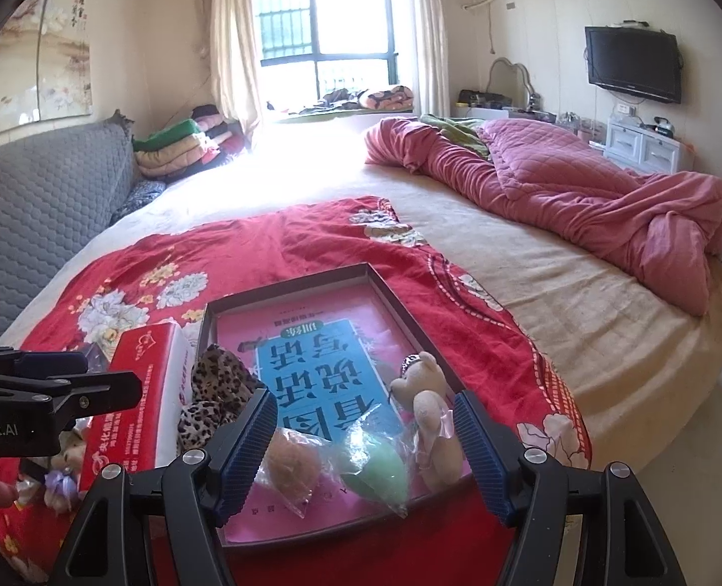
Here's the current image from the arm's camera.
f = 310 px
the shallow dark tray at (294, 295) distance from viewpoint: 16 in.
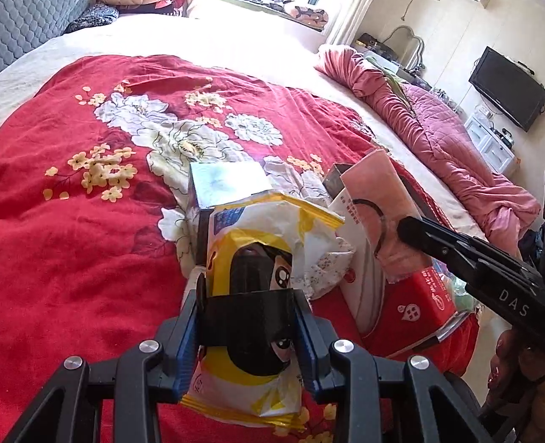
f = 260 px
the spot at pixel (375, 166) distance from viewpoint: 7 in.
